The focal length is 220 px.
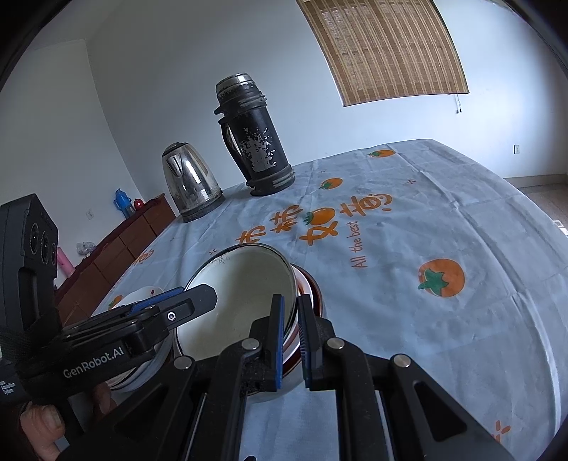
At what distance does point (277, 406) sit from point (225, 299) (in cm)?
10.0

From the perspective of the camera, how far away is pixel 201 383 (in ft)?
0.206

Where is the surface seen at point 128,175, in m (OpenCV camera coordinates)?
(-2.040, -0.888, 2.179)

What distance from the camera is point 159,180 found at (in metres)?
2.173

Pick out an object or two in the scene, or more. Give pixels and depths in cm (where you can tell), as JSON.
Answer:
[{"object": "wooden cabinet", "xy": [117, 240], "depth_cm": 164.4}, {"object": "red-sided bowl", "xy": [312, 283]}]

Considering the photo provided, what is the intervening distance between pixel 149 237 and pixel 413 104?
280.0 cm

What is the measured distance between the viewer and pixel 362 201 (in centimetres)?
35.4

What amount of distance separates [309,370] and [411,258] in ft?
0.648

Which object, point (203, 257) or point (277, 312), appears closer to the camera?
point (277, 312)

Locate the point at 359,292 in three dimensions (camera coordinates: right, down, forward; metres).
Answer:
(0.074, 0.049, 0.207)

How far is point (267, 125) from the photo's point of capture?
47.8cm

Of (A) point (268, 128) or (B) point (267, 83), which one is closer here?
(A) point (268, 128)

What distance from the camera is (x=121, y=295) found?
399 mm

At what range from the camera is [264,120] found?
47.0 centimetres

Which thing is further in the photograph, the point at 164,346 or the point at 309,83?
the point at 309,83

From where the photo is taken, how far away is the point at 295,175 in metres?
0.624

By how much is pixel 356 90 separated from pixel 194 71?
1.422m

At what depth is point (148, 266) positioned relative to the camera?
472 millimetres
